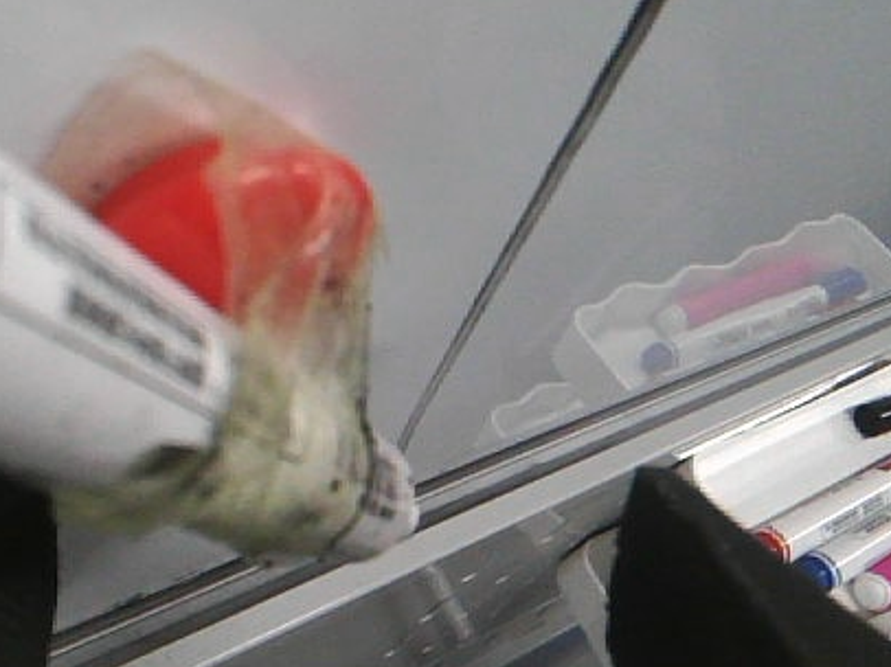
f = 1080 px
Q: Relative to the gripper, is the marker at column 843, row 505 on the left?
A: no
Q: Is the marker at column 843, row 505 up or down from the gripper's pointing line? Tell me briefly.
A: Shift down.
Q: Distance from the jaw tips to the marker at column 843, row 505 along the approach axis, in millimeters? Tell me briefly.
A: 279 mm ahead.
